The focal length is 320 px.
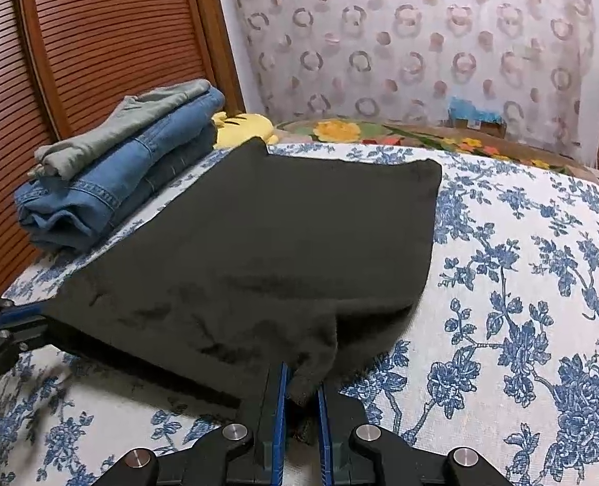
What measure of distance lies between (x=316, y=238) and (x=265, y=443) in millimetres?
173

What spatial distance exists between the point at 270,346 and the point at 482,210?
0.714 ft

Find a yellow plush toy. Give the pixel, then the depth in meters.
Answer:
(241, 129), 1.136 meters

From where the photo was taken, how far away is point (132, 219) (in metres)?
0.34

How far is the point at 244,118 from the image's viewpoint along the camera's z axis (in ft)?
4.15

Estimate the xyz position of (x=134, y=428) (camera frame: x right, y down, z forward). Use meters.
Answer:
(-0.092, 0.098, 0.138)

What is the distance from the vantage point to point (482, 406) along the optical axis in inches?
4.78

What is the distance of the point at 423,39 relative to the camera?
5.166 ft

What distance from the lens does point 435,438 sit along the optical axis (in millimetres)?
115

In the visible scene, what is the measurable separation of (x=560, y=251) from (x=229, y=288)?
25.4 cm

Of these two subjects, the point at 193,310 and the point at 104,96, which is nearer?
the point at 193,310

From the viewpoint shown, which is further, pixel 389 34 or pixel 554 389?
pixel 389 34

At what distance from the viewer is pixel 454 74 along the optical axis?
161.9 cm

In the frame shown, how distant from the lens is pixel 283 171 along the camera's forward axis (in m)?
0.33

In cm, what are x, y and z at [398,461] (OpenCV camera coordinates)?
(2.3, 4.8, 5.8)

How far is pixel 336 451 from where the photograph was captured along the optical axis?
0.215 ft

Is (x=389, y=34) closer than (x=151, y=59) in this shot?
No

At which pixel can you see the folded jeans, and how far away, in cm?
(118, 182), 30.6 cm

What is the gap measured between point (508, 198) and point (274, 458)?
306 mm
